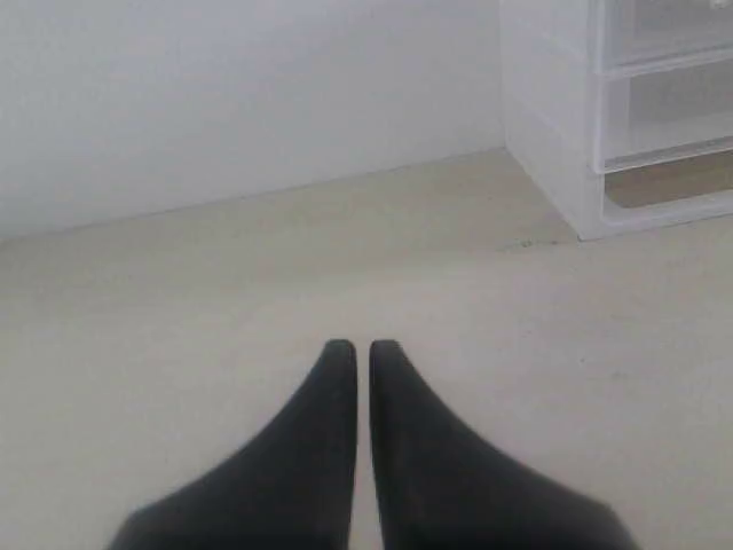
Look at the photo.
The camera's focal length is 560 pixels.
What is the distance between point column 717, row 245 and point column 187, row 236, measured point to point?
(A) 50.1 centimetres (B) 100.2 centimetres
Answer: (A) 50.1 centimetres
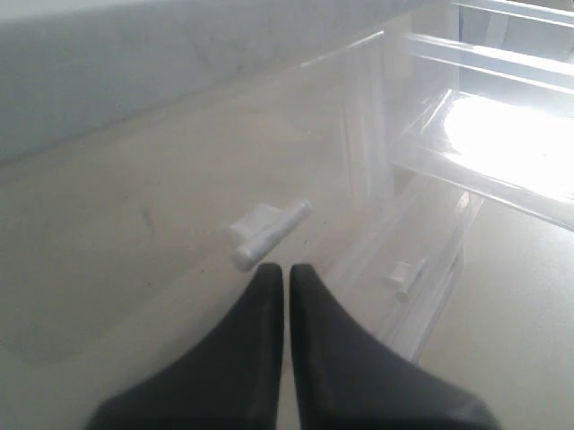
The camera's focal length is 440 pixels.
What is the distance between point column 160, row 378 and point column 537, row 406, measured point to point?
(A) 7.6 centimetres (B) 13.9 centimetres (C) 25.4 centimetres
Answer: (C) 25.4 centimetres
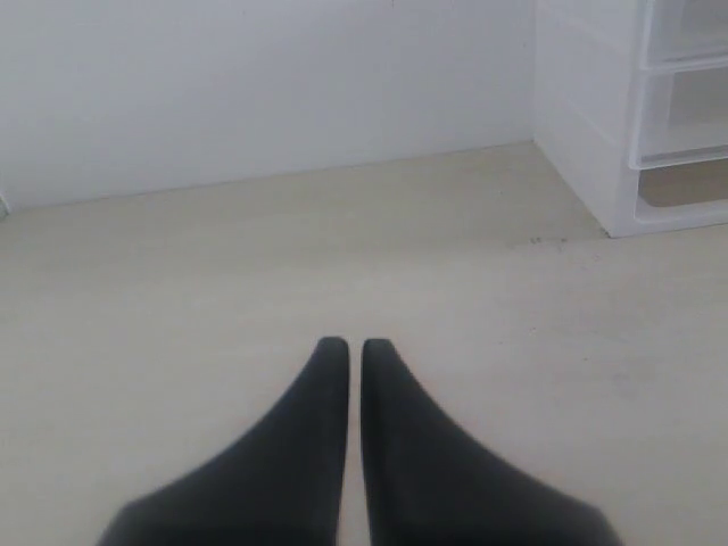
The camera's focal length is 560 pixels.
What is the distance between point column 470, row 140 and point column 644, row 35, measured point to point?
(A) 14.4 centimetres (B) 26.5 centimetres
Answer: (B) 26.5 centimetres
